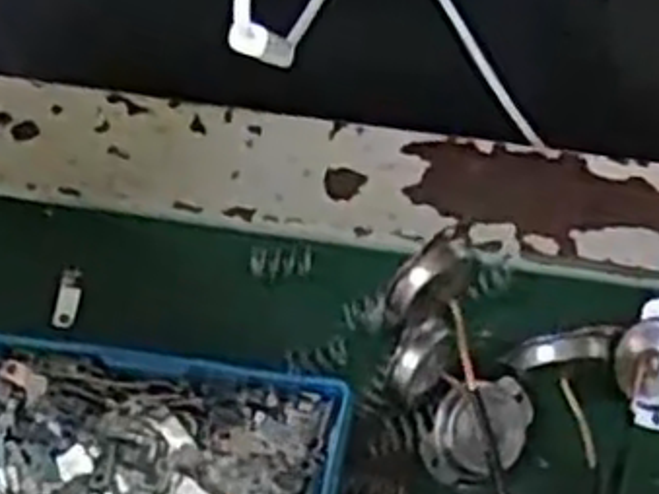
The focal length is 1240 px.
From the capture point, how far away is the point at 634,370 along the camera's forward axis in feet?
1.146

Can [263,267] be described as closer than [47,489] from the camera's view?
No

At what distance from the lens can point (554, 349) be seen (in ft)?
1.083

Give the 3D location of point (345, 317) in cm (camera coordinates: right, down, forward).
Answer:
(0.4, 2.1, 36.1)

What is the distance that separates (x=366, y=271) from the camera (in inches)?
14.46

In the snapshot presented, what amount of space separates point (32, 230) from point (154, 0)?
8.1 cm

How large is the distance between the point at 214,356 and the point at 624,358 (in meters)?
0.117

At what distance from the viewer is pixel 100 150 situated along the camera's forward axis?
38.8 centimetres

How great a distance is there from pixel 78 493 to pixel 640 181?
0.189m

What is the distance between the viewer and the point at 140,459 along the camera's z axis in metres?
0.336

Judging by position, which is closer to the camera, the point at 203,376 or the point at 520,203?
the point at 203,376

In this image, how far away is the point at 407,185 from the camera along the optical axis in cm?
37.9

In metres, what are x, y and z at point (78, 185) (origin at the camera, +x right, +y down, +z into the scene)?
(-0.077, -0.018, 0.384)

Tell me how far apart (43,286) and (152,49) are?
0.096 meters

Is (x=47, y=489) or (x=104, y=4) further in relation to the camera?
(x=104, y=4)

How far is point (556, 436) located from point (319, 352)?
7.2 centimetres

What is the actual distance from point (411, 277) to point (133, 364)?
0.087 metres

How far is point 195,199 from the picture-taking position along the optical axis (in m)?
0.380

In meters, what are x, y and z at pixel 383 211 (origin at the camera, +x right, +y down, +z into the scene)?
(0.016, -0.011, 0.377)

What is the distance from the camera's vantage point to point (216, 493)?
0.334 m

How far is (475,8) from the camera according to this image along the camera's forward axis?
1.268 feet
